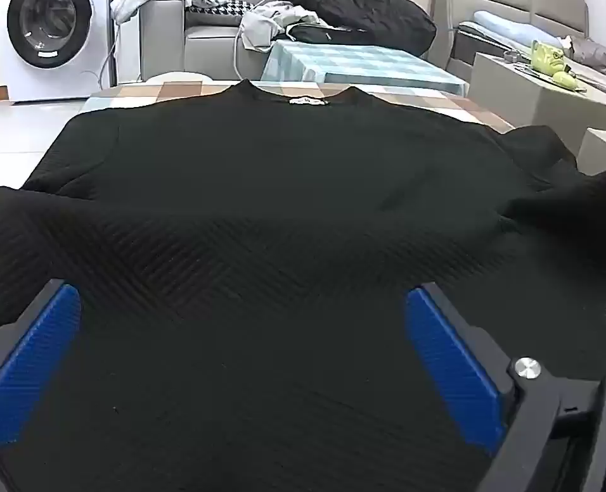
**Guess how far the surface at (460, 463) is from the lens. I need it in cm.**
The depth is 19.3 cm.

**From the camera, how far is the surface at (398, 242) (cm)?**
I'd estimate 31.4 cm.

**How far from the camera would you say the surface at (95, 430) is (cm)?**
The depth is 17.6 cm.

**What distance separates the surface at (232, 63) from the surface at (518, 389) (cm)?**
Looks like 192.5 cm.

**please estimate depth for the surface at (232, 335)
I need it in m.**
It's about 0.250 m away.

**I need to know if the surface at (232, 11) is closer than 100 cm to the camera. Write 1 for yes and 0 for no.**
0

